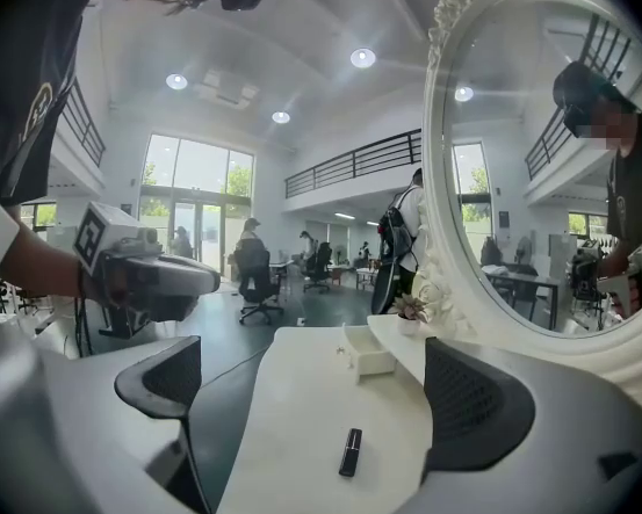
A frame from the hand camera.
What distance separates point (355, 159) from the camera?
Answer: Somewhere near 416.4cm.
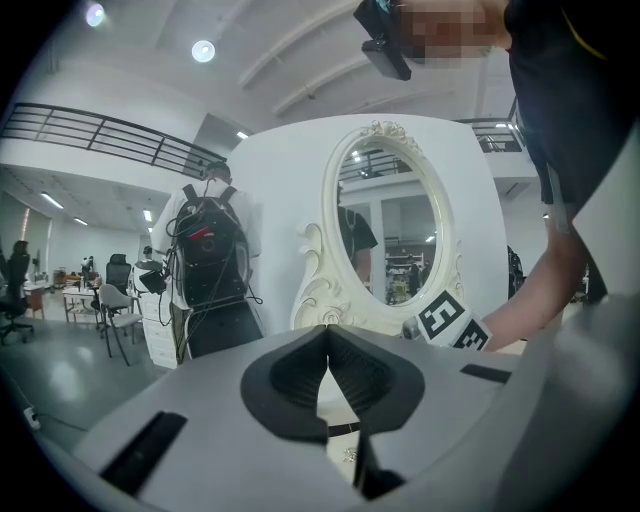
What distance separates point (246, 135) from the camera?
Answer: Somewhere near 345.6cm.
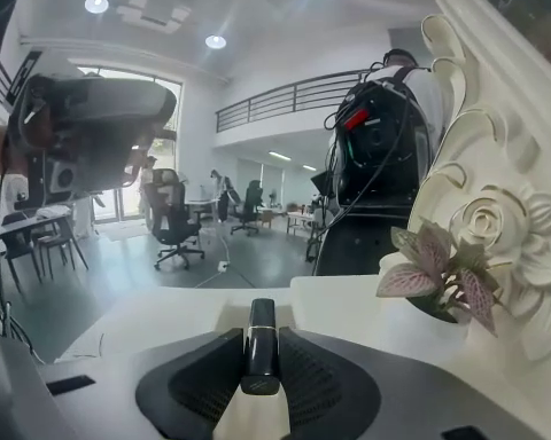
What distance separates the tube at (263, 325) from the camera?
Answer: Somewhere near 10.3cm.
